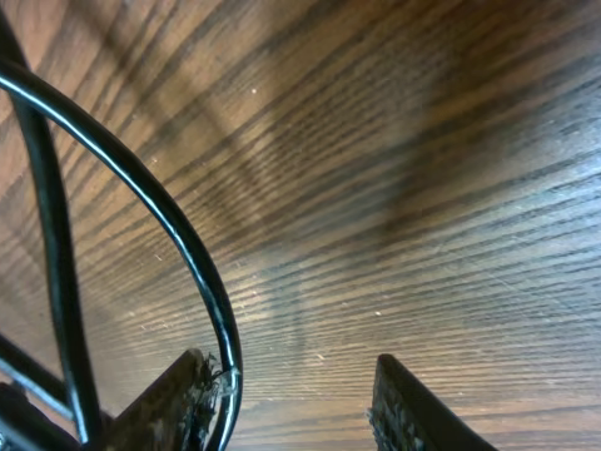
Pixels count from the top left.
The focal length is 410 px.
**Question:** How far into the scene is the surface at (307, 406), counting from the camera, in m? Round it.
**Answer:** approximately 0.19 m

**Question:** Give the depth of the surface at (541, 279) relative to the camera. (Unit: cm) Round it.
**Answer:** approximately 9 cm

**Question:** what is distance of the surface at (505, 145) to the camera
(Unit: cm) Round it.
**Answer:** approximately 7 cm

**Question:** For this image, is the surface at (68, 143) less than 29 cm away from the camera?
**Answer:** yes

